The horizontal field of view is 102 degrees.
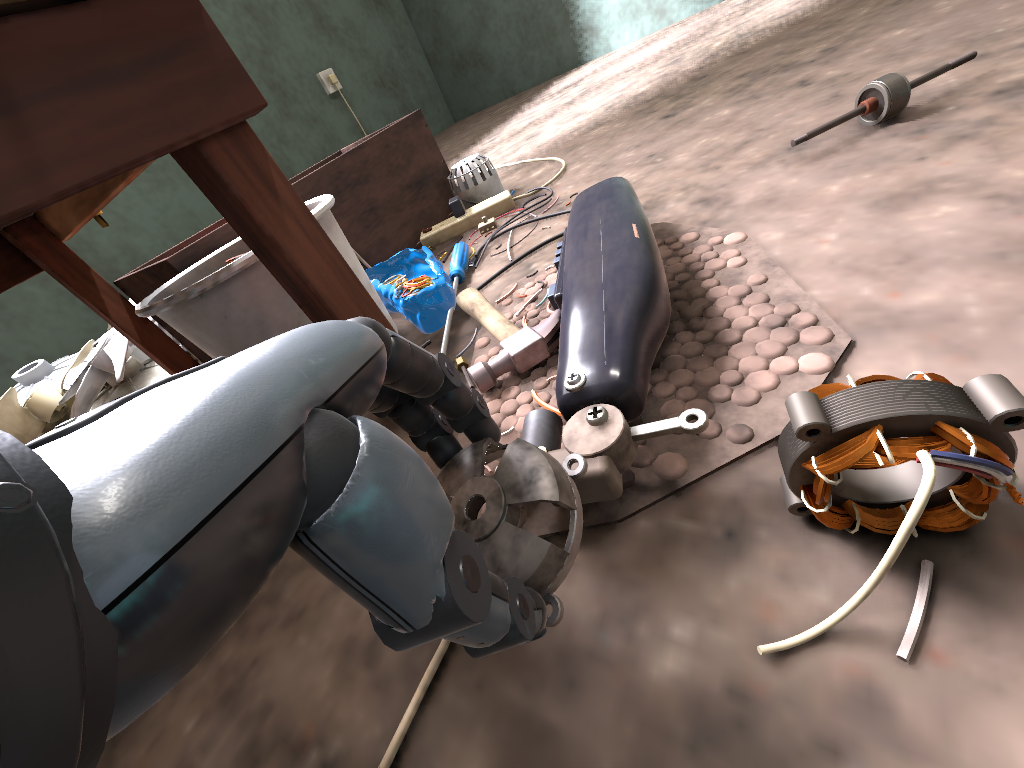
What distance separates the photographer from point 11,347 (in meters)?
1.203

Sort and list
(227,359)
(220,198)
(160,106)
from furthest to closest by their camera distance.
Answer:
(220,198) → (160,106) → (227,359)

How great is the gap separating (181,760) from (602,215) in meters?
0.502

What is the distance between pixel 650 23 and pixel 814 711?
246.2cm

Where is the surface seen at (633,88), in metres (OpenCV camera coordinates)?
(0.333, -0.809, 1.138)

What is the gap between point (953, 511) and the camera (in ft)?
0.558

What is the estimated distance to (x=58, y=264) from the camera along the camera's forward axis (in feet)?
2.037

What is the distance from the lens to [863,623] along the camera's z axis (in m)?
0.169

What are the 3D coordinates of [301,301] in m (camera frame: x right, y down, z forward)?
(-0.170, -0.067, 0.335)

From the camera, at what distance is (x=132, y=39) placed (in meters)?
0.212

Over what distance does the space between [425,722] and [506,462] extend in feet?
0.475

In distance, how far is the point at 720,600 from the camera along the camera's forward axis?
19.4 centimetres

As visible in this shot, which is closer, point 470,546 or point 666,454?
point 470,546

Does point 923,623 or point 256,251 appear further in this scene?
point 256,251

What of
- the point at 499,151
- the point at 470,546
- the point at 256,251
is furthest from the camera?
the point at 499,151

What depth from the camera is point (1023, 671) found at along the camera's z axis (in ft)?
0.470

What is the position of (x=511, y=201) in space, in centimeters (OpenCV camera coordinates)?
(-0.1, -33.3, 75.9)

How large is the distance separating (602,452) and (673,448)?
6.4cm

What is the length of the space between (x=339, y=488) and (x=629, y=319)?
0.235 m

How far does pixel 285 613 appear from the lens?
0.961 feet

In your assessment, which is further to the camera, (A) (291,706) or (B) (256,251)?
(B) (256,251)

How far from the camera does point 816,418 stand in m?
0.162

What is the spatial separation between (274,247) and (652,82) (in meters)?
1.190
